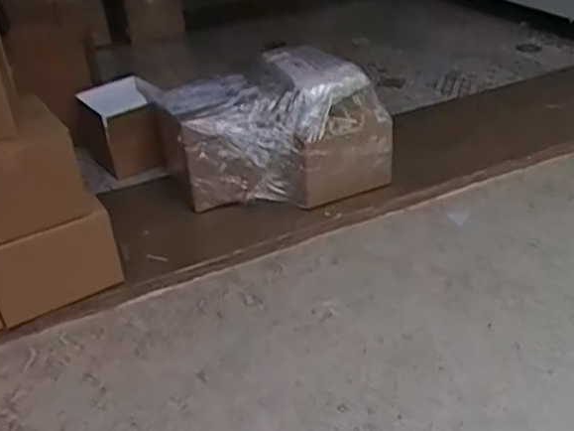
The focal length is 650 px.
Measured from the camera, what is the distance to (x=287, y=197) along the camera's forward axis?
1555mm

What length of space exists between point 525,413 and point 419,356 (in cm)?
21.0

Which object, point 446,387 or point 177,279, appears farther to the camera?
point 177,279

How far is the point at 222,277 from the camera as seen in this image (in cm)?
141.8

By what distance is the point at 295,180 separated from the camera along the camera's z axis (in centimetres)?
153.3

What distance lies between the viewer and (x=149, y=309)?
1.364m

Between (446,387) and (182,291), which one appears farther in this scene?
(182,291)

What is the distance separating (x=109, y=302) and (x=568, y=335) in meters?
0.898

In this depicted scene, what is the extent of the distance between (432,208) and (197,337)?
2.217ft

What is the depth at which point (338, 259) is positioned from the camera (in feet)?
4.685

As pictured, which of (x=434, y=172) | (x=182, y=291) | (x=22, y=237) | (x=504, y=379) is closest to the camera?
(x=504, y=379)

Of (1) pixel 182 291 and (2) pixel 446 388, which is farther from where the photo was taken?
(1) pixel 182 291

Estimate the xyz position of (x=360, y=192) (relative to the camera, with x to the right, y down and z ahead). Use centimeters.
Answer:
(17.9, -5.7, 158.5)

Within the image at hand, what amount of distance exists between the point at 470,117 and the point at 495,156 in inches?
6.80

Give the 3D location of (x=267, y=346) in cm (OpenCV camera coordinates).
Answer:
(-3.7, 24.7, 124.0)

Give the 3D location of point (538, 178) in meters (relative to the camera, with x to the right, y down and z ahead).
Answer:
(0.658, -0.097, 1.677)

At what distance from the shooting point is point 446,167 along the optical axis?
1842 millimetres

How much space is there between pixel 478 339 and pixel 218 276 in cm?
56.1

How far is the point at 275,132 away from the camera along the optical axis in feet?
4.954

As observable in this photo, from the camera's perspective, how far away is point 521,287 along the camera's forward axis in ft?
4.276

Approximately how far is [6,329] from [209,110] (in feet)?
2.183

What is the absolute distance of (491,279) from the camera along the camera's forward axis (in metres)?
1.329

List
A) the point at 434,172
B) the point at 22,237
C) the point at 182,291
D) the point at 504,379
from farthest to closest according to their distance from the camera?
the point at 434,172 → the point at 182,291 → the point at 22,237 → the point at 504,379
